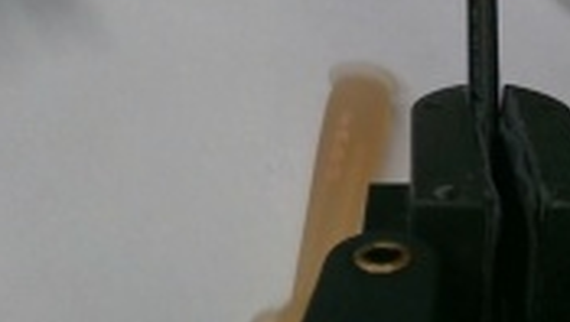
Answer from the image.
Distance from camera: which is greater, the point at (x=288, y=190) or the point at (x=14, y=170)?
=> It would be the point at (x=14, y=170).
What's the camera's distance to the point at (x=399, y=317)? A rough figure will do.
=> Roughly 6 cm.
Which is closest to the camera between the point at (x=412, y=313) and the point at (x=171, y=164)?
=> The point at (x=412, y=313) is nearer.
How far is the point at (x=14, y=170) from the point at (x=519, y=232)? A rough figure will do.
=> The distance is about 20 cm.
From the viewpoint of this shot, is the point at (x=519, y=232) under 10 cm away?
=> Yep
